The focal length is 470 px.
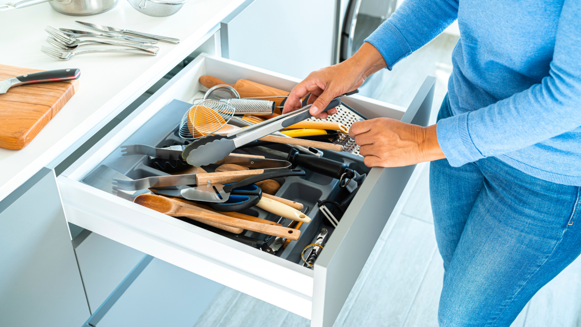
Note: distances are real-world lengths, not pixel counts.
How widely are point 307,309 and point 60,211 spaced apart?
0.46m

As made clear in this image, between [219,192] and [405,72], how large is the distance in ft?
6.75

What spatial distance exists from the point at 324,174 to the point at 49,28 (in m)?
0.66

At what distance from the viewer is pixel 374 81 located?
2.31 meters

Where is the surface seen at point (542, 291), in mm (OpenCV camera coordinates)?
(829, 423, 1537)

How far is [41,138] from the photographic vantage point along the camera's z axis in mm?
754

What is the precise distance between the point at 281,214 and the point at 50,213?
390 millimetres

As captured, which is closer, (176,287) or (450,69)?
(176,287)

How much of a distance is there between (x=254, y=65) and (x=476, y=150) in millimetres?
843

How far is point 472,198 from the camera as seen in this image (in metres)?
0.96

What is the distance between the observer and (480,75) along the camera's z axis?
0.78 m

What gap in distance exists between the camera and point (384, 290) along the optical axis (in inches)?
60.1

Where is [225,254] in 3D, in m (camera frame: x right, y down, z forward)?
(-0.10, 0.14, 0.70)

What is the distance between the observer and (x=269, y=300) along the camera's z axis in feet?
2.36

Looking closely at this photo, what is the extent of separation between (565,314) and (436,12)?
110 centimetres

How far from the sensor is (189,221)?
2.67 feet

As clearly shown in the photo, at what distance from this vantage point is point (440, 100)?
7.98ft

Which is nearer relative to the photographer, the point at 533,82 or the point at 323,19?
the point at 533,82

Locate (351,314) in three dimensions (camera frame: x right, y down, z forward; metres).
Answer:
(0.19, 0.47, 1.45)

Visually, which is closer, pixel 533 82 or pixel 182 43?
pixel 533 82

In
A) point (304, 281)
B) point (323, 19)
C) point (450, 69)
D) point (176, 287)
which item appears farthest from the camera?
point (450, 69)

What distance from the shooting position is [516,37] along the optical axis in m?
0.68

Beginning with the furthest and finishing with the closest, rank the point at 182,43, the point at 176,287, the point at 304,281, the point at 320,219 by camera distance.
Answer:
the point at 176,287 > the point at 182,43 > the point at 320,219 > the point at 304,281
